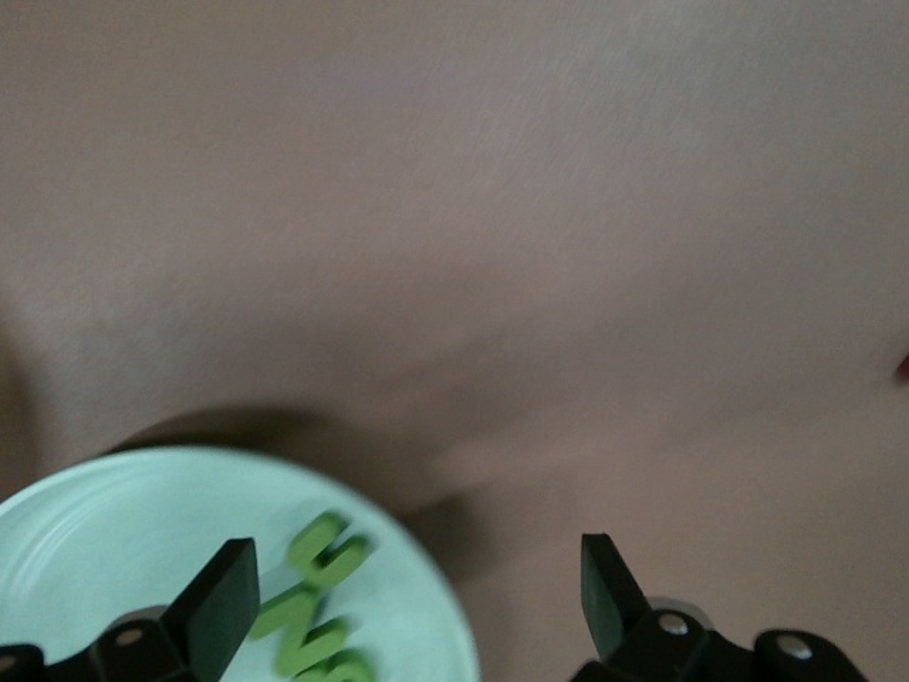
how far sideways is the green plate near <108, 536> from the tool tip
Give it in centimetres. 12.1 centimetres to the left.
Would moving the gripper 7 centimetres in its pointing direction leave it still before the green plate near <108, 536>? Nope.
